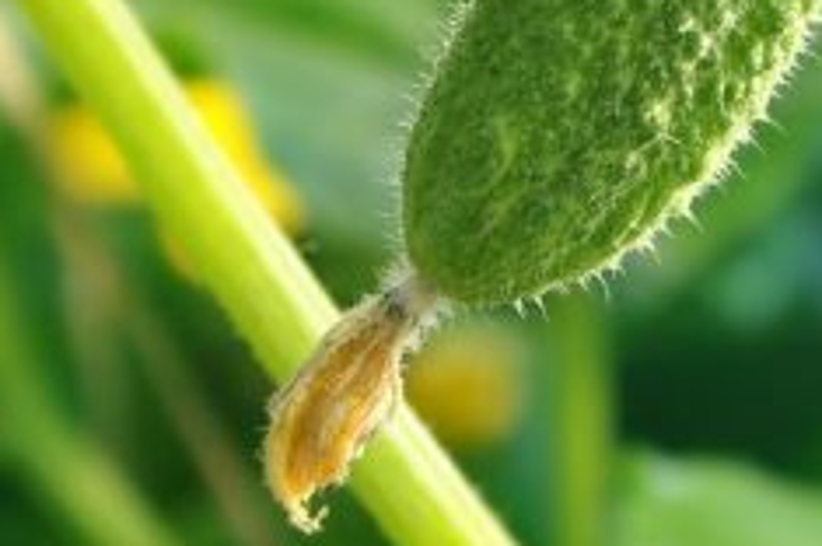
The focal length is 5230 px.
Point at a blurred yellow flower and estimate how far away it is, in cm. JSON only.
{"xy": [113, 173], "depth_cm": 66.8}
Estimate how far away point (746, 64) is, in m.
0.37
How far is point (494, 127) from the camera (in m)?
0.37
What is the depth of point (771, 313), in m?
0.73
